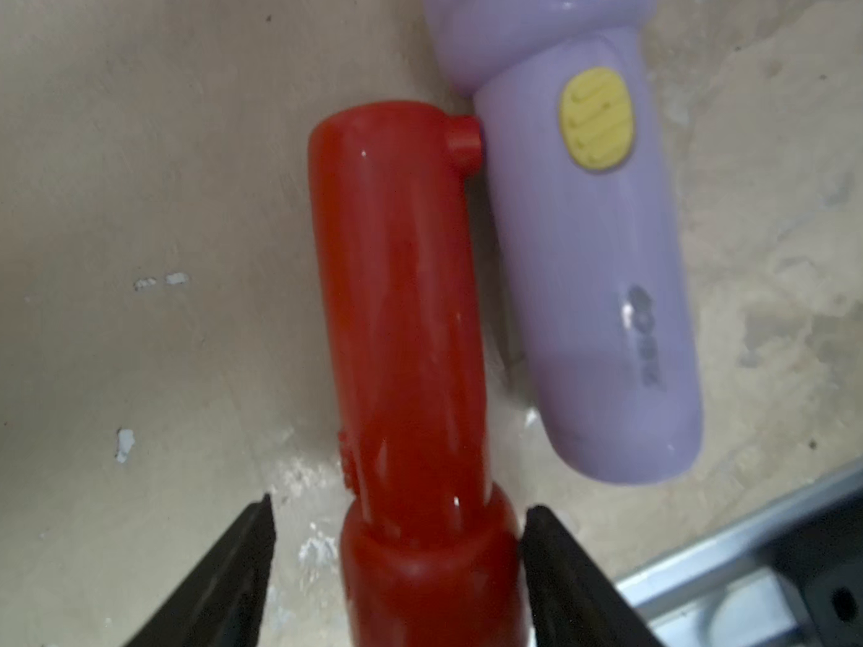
- For the lilac flashlight located at (584, 257), give the up-or-down offset from the gripper's boresight in the wrist image. Give it in centimetres. Format: JSON Count down as positive.
- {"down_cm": -5.7}
- Does the lilac flashlight located at (584, 257) lie left or right of the jaws? Format: JSON
- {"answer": "right"}
- Compute the distance along the gripper's forward axis from the finger tips to the lilac flashlight located at (584, 257). Give it in centimetres. Format: JSON
- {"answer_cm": 1.6}
